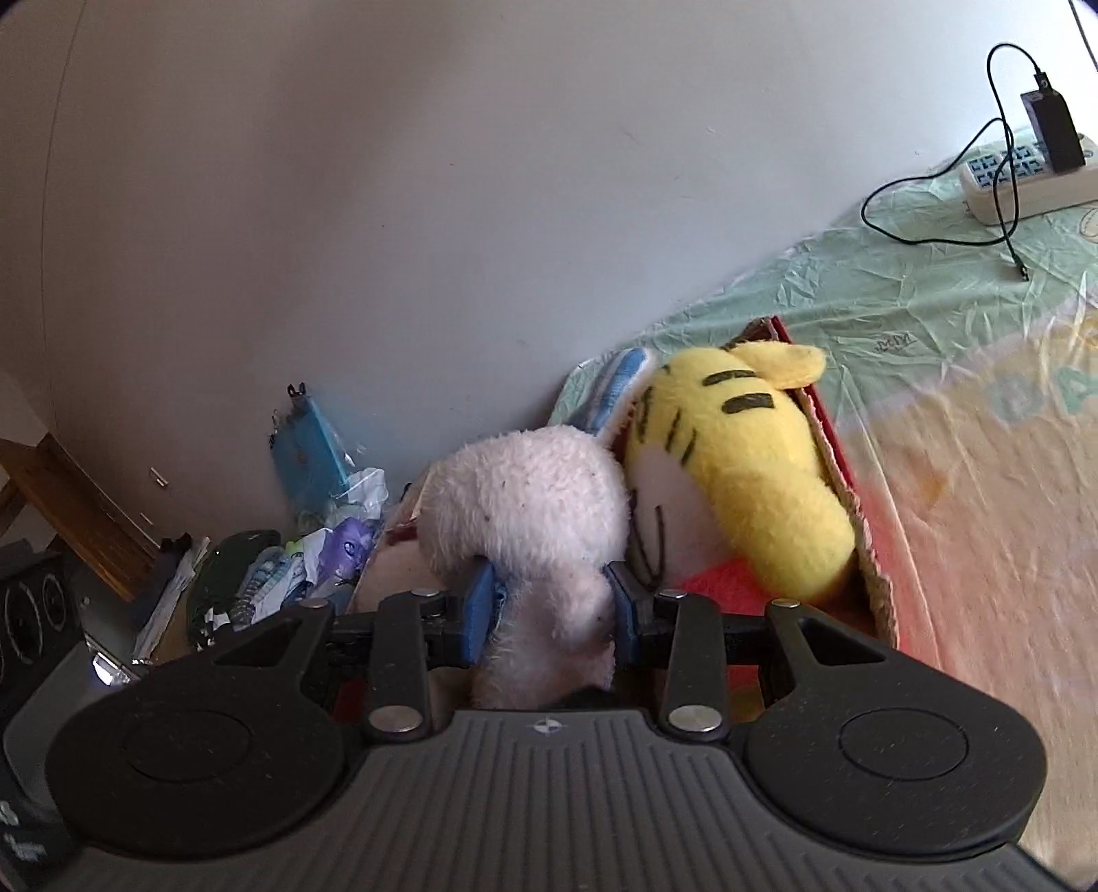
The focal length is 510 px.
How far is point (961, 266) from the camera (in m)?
0.297
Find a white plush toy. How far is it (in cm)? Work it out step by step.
Position in the image: (539, 503)
Opposite edges: (501, 436), (572, 691)
Size in the image = √((572 - 501)² + (691 - 436)²) = 265 px
True size ≈ 8.1 cm
Depth = focal length · true size / size in the image = 510 · 8.1 / 265 = 15.6 cm
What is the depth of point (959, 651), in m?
0.157
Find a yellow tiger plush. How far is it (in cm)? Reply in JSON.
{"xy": [722, 460], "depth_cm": 13.9}
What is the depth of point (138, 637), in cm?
92.5
